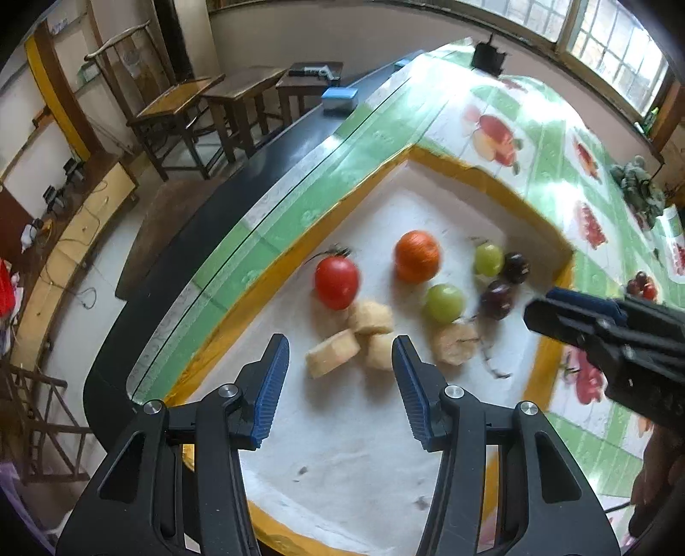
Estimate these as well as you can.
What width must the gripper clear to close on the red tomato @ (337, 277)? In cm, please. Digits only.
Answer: 3
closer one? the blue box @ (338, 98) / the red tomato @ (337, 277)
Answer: red tomato
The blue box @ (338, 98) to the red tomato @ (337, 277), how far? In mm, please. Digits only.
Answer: 246
